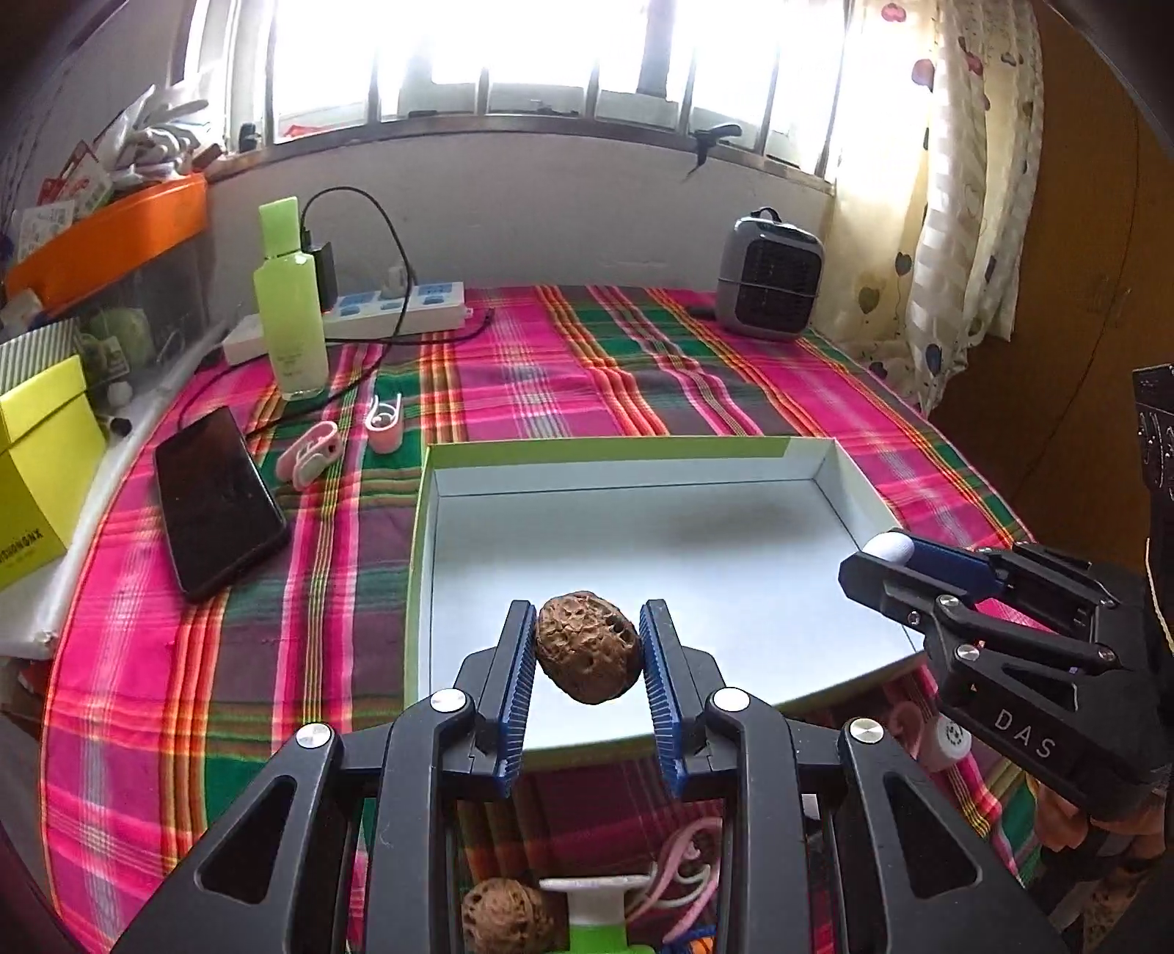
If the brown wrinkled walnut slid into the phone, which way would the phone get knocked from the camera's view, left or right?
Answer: left
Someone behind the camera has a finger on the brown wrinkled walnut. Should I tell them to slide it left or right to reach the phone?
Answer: left
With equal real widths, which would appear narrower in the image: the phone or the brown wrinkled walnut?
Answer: the phone
